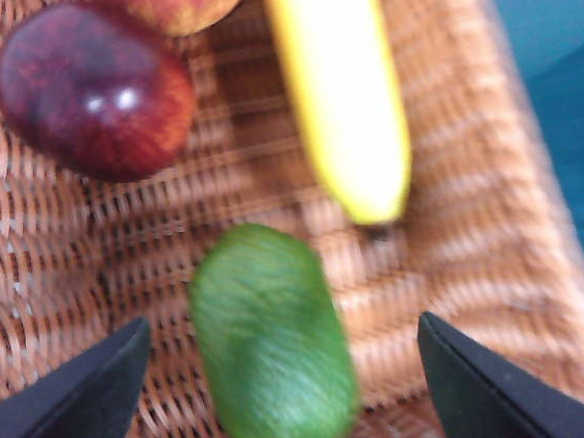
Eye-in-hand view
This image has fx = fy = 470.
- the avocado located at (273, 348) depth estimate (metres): 0.146
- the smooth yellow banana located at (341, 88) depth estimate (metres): 0.174
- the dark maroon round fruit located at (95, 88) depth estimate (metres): 0.150
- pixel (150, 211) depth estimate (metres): 0.204
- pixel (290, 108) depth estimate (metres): 0.214
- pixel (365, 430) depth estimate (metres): 0.193
